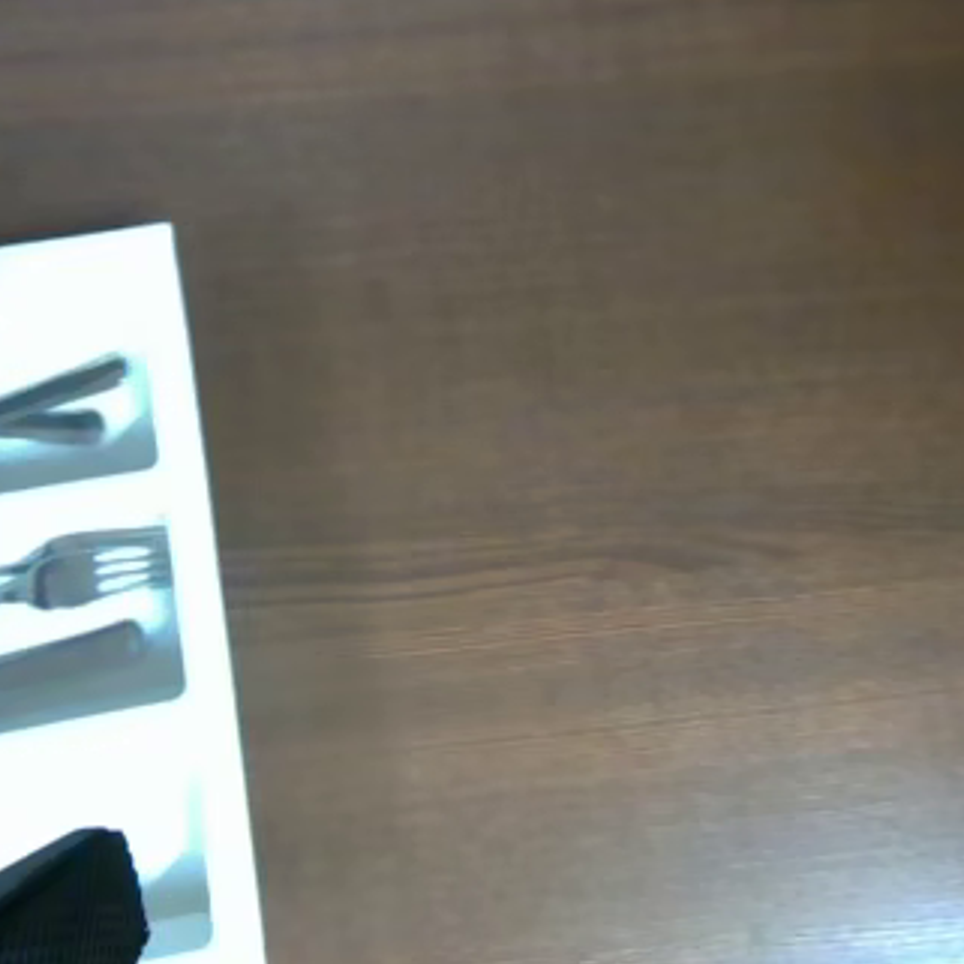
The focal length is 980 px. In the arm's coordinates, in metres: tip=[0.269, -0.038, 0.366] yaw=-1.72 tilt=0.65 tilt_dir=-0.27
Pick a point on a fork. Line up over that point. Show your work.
Fork: pixel (67, 581)
Where the gripper would land: (521, 762)
Offset right in the picture ~ -0.215 m
Offset up in the picture ~ 0.080 m
Picture right, in the arm's axes = (cos(yaw), sin(yaw)) = (cos(-1.72), sin(-1.72)) = (-0.149, -0.989)
Picture up, in the arm's axes = (-sin(yaw), cos(yaw)) = (0.989, -0.149)
Move = offset right * picture right + offset up * picture up = -0.215 * (-0.149, -0.989) + 0.080 * (0.989, -0.149) = (0.111, 0.201) m
New position = tip + move = (0.269, -0.038) + (0.111, 0.201) = (0.380, 0.163) m
Distance to move = sqrt(0.111**2 + 0.201**2) = 0.230 m
Already lined up (within 0.02 m)? 0.230 >= 0.02, so no
